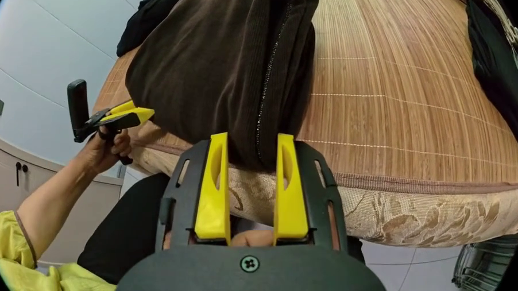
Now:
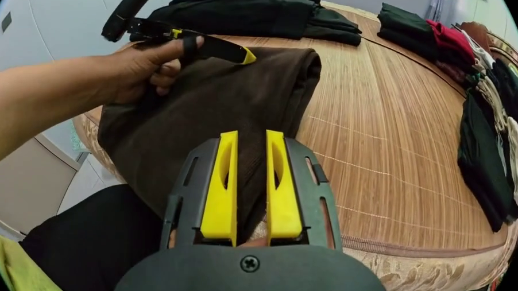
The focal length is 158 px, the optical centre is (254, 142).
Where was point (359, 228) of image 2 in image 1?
[351, 162]
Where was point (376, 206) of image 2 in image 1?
[369, 135]
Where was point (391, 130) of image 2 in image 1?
[381, 47]
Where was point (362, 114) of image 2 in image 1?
[341, 38]
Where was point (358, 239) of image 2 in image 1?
[350, 175]
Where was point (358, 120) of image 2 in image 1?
[336, 45]
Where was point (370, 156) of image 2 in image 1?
[356, 80]
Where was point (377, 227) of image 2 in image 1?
[373, 159]
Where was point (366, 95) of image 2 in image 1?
[344, 18]
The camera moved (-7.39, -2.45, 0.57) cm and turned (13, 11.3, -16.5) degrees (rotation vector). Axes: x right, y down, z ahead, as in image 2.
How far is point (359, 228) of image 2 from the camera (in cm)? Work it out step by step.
In image 1: (351, 162)
Lens distortion: too large to triangulate
Estimated depth ≈ 16.1 cm
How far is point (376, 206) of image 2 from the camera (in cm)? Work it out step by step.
In image 1: (369, 135)
Lens distortion: too large to triangulate
Estimated depth ≈ 17.2 cm
